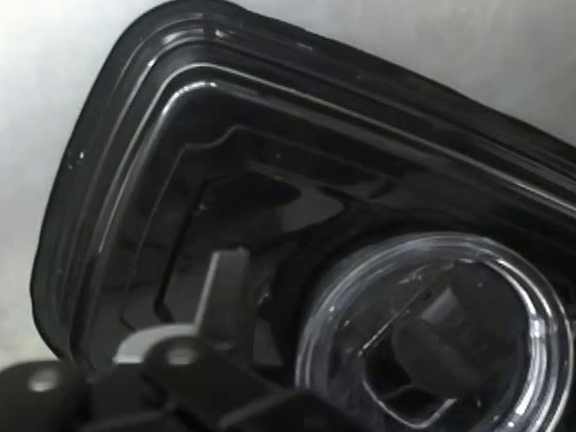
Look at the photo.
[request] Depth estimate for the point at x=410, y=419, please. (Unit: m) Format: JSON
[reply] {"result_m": 0.281}
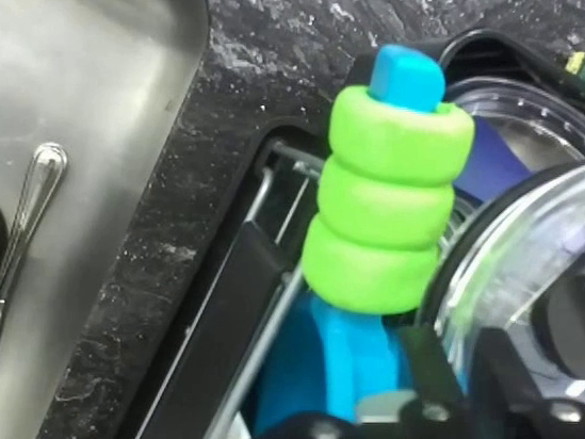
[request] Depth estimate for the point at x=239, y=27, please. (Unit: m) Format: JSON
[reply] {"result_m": 0.385}
